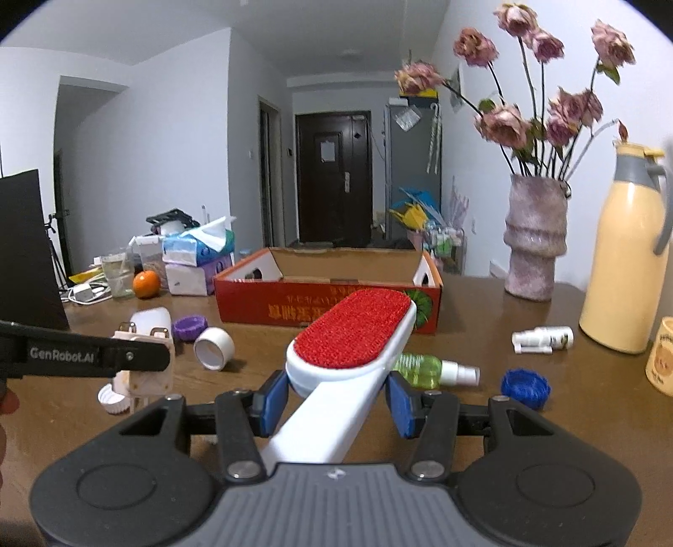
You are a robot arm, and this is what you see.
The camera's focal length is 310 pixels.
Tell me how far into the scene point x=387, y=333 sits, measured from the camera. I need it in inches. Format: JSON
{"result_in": 6.1}
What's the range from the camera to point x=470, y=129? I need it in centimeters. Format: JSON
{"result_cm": 167.1}
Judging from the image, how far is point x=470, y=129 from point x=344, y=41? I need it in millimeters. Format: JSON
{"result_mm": 2227}
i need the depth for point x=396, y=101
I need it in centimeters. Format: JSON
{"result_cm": 255.0}
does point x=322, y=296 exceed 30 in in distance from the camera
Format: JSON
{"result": false}
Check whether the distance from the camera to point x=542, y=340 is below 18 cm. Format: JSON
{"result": false}
